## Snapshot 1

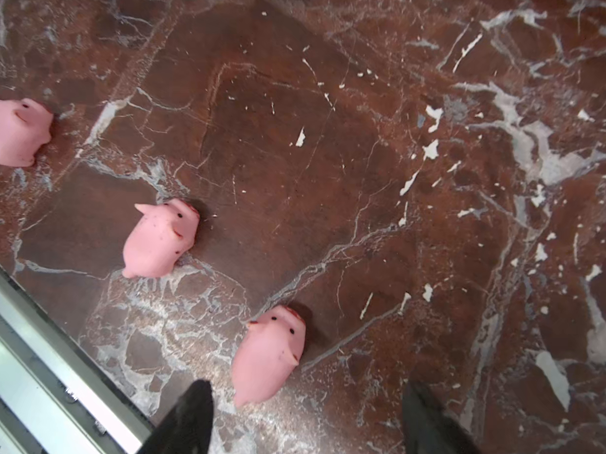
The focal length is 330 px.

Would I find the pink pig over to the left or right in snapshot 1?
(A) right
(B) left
(B)
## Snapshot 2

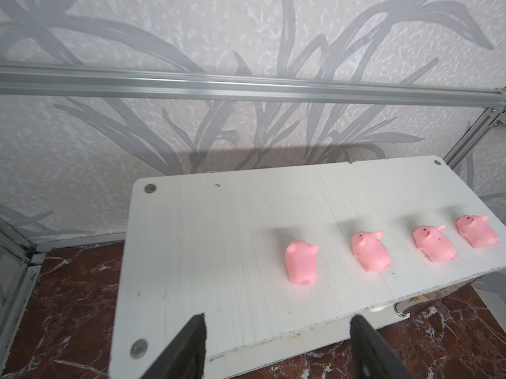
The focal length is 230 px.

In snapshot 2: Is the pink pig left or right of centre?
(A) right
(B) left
(A)
